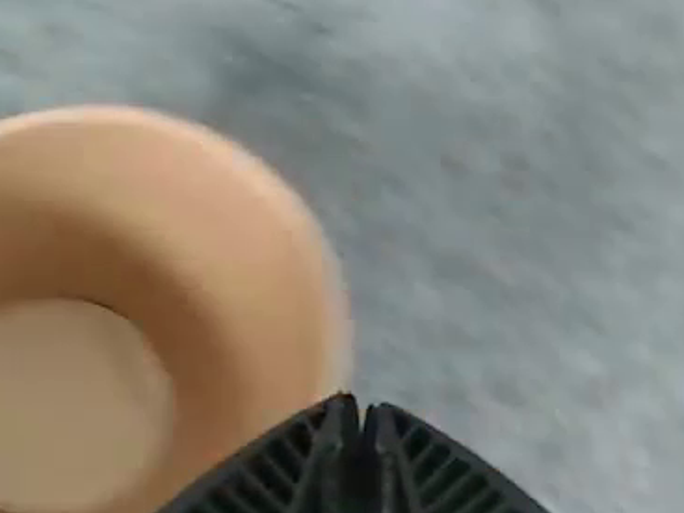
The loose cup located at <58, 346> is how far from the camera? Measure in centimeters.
20.7 cm or so.
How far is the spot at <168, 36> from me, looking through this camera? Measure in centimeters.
21.7 cm from the camera.
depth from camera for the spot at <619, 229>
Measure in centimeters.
About 25.2 cm from the camera.
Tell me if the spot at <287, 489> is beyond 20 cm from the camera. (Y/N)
N.
